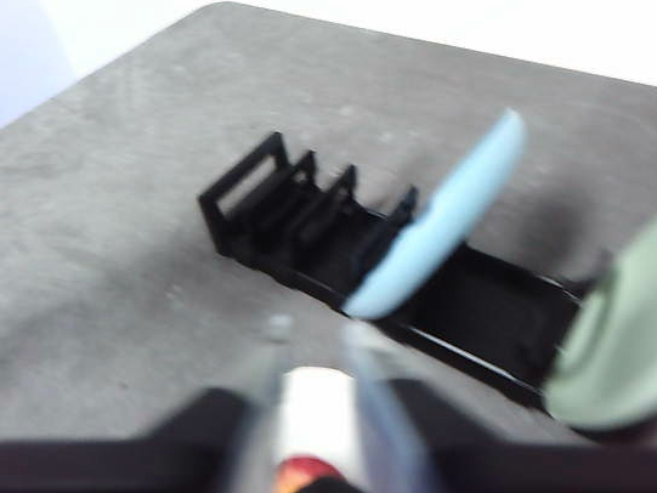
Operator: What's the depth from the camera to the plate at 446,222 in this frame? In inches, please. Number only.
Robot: 13.0
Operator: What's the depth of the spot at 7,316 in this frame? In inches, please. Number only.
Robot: 21.0
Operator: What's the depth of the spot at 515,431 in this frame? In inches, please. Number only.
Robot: 16.0
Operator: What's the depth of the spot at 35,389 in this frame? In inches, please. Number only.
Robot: 18.8
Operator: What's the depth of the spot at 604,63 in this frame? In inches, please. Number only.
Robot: 27.0
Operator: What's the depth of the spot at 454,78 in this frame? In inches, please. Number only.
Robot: 28.6
